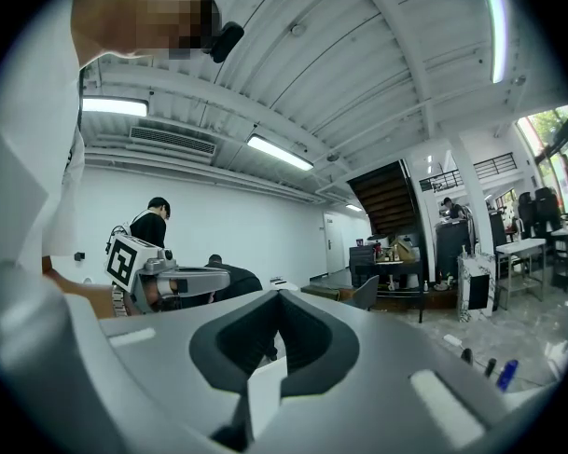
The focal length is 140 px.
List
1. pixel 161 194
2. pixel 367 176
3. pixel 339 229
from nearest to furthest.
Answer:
pixel 161 194 → pixel 367 176 → pixel 339 229

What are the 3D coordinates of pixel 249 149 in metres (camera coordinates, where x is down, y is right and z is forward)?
(-1.326, -0.588, 2.188)

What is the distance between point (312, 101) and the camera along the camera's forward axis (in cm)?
134.6

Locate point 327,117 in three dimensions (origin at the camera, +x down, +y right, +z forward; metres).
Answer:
(-1.500, 0.610, 1.603)

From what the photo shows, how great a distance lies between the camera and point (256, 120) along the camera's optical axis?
159.9 centimetres

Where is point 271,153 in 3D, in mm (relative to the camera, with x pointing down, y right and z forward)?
(-1032, -168, 1828)

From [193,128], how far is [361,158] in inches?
116.69

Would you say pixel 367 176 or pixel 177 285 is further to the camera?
pixel 367 176

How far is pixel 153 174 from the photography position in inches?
69.67

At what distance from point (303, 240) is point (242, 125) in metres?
2.96

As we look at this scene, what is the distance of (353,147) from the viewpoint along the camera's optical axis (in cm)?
222.7

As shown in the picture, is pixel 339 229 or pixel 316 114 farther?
pixel 339 229

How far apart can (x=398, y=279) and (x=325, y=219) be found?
2.83 meters

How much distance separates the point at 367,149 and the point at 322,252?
295.7 centimetres

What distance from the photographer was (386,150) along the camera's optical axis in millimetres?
2103

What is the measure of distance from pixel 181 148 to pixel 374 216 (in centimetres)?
474.0

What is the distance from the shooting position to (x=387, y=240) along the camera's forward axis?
9.536 ft

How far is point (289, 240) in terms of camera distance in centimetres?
345.0

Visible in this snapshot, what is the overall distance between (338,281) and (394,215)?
244.8 centimetres

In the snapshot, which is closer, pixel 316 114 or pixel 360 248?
pixel 316 114

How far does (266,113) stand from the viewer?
4.627 ft

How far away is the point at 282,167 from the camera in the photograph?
2810 mm

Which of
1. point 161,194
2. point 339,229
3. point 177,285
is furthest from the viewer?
point 339,229
